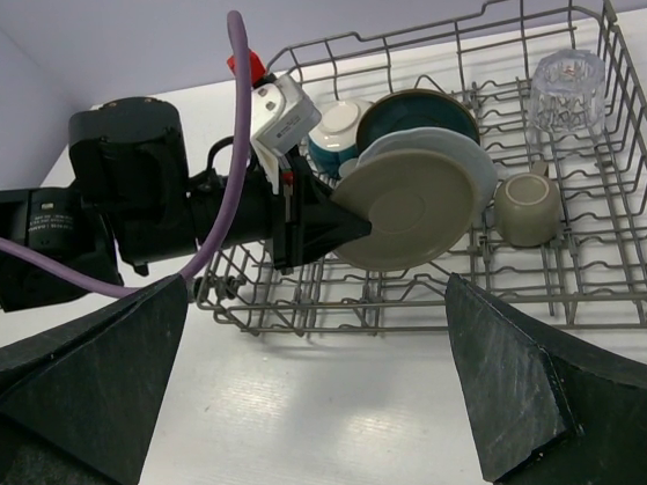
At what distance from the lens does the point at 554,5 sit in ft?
2.042

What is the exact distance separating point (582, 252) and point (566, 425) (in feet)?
1.439

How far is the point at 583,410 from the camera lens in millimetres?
68

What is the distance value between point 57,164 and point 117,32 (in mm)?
302

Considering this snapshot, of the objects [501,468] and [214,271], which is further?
[214,271]

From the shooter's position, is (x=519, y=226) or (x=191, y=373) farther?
(x=191, y=373)

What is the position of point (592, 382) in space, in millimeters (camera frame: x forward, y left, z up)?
(68, -41, -21)

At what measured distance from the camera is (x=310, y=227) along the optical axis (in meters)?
0.385

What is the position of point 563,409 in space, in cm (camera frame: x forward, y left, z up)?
(7.4, -3.9, -2.7)

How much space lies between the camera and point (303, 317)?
0.525 meters

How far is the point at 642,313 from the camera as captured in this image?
0.404 meters

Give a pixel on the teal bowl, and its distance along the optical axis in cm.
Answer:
[339, 130], 57.7 cm

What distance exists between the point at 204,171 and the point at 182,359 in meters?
0.299

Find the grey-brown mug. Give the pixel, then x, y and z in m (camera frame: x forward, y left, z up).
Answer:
[526, 208], at (0.431, -0.194, 0.032)

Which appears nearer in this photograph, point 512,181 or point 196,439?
point 512,181

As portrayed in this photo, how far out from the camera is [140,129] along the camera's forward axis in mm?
285

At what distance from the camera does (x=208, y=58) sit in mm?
837

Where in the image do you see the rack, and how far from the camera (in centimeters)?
(529,2), 63.0 centimeters

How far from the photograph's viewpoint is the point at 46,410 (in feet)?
0.262

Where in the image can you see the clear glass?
(566, 83)

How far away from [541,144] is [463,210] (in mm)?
193
